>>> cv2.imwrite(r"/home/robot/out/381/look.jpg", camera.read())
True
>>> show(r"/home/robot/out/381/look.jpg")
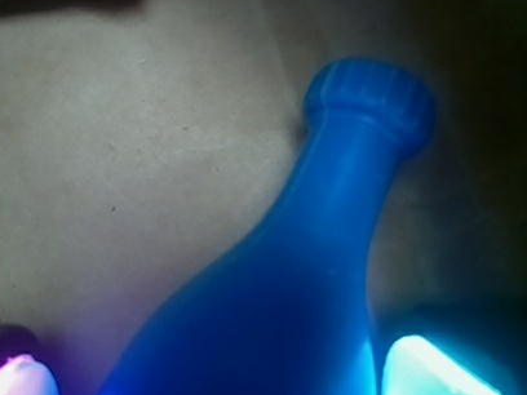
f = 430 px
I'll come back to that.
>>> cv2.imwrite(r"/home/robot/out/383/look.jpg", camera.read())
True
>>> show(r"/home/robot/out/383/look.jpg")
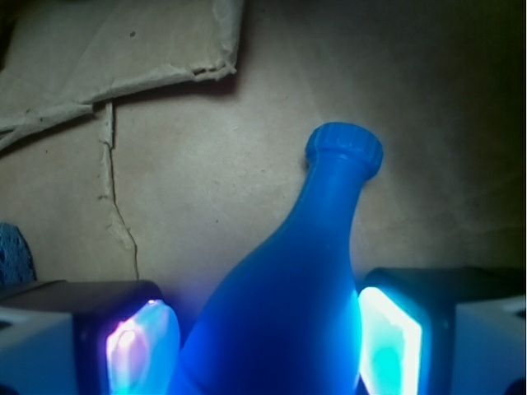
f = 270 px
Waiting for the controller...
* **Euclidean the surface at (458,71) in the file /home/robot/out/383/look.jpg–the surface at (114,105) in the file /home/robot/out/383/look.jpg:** 0.095 m
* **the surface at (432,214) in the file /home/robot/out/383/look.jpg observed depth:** 0.062 m
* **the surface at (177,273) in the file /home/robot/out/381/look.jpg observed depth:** 0.068 m
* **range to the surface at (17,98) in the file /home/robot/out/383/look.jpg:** 0.084 m
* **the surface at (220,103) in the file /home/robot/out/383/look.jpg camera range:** 0.075 m
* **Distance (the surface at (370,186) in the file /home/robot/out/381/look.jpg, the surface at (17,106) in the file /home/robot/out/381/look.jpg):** 0.060 m
